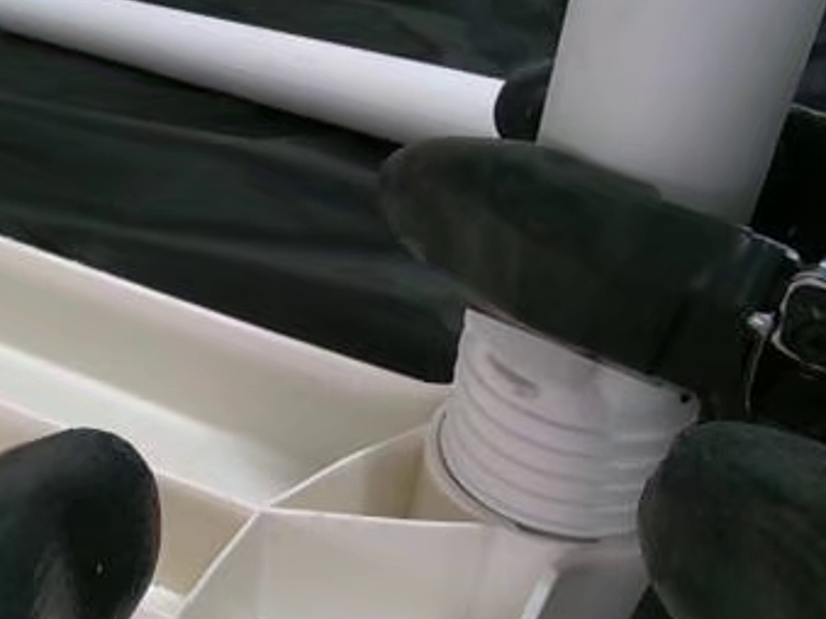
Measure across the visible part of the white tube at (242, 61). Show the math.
Physical size ≈ 3.0 cm
Opposite edges: (235, 97), (250, 27)
Size in pixels = √((250 - 235)² + (97 - 27)²) = 72 px
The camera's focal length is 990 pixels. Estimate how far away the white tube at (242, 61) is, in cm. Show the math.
Depth = focal length × physical size / size in pixels = 990 × 3.0 / 72 = 41.2 cm
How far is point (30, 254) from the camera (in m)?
0.27
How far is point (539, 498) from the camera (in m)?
0.20
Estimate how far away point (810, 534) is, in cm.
7.6
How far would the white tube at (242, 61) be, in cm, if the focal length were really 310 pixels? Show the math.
Depth = focal length × physical size / size in pixels = 310 × 3.0 / 72 = 12.9 cm
